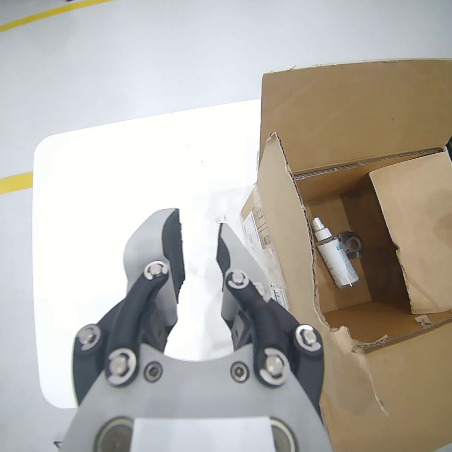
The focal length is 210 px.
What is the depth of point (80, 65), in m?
1.292
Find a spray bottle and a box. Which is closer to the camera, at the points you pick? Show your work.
Spray bottle: at (335, 254), depth ≈ 37.2 cm
Box: at (361, 107), depth ≈ 22.1 cm
Comparison: 22.1 < 37.2
Closer: box
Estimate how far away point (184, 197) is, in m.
0.444
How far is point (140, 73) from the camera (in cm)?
126.6
